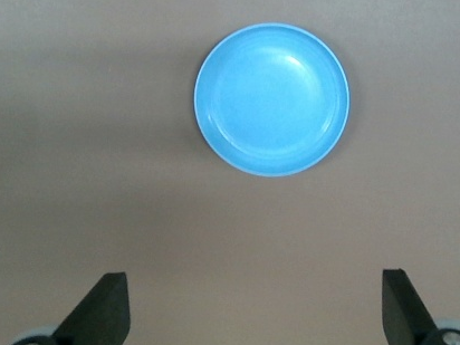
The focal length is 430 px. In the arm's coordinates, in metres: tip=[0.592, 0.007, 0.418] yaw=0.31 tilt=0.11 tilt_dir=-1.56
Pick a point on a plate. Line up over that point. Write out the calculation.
Plate: pixel (272, 98)
Spot straight below the gripper: (282, 98)
Offset right in the picture ≈ -0.013 m
Offset up in the picture ≈ 0.000 m
Picture right, in the arm's axes = (cos(yaw), sin(yaw)) = (cos(0.31), sin(0.31)) = (0.952, 0.305)
Picture up, in the arm's axes = (-sin(yaw), cos(yaw)) = (-0.305, 0.952)
Move = offset right * picture right + offset up * picture up = -0.013 * (0.952, 0.305) + 0.000 * (-0.305, 0.952) = (-0.012, -0.004) m
Goal = tip + move = (0.592, 0.007) + (-0.012, -0.004) = (0.580, 0.003) m
Distance to move = sqrt((-0.012)^2 + (-0.004)^2) = 0.013 m
Already lined up (within 0.02 m)? 0.013 < 0.02, so yes
